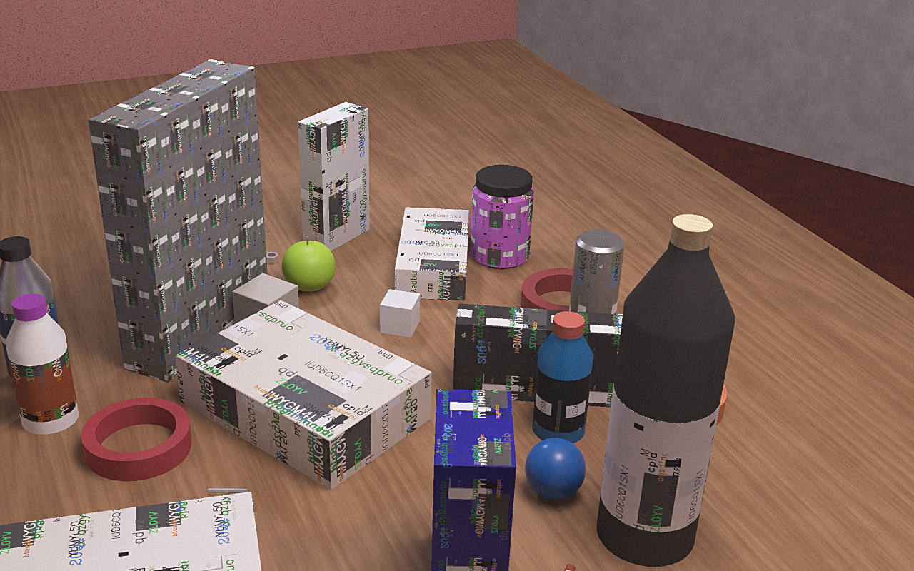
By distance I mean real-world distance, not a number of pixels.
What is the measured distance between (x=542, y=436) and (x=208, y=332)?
0.39 meters

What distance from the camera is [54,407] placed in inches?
42.44

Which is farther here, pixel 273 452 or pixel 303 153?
pixel 303 153

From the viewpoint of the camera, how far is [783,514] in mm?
1019

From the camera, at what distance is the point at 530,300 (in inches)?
51.07

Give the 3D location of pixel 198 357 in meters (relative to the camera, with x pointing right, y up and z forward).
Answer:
(-0.260, -0.073, 1.109)

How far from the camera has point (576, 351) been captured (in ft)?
3.46

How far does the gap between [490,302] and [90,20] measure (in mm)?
1017

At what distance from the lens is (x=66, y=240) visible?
144.5 cm

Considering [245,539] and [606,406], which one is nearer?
[245,539]

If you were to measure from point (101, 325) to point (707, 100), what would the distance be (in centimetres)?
266.9

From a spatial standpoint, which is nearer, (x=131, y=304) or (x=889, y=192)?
(x=131, y=304)

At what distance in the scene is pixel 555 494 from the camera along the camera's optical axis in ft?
3.29

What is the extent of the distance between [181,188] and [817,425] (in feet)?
2.29

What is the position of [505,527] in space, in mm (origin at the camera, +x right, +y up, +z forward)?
(38, -186, 845)

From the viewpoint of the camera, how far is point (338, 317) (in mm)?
1298

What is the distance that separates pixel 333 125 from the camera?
1.36 metres

